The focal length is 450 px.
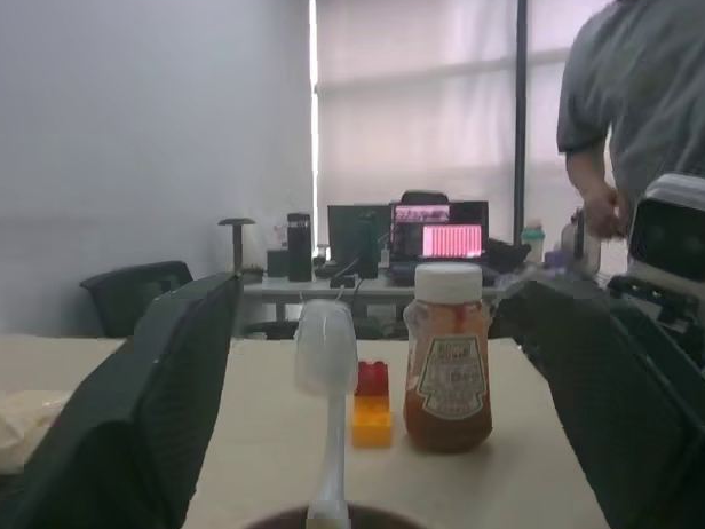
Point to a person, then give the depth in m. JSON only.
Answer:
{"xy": [646, 112], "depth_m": 0.898}

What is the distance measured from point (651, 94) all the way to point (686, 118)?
0.083 m

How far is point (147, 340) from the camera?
0.224ft

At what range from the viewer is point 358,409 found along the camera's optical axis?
0.414m

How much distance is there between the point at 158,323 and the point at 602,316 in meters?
0.073

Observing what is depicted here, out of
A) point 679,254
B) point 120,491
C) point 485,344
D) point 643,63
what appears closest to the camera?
point 120,491

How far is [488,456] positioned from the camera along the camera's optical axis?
1.228 ft

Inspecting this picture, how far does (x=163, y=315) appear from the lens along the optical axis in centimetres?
7.4

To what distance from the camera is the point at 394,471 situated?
1.146 feet

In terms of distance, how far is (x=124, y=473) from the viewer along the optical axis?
2.42 inches

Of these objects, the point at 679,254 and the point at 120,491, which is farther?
the point at 679,254

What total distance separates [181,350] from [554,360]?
70mm

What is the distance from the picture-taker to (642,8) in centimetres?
90.4

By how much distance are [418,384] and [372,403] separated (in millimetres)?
63

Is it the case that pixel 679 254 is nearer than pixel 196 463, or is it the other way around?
pixel 196 463

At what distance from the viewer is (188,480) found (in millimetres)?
72

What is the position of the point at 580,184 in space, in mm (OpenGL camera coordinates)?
(527, 184, -1030)

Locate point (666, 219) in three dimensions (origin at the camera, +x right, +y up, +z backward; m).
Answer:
(0.161, 0.023, -0.226)
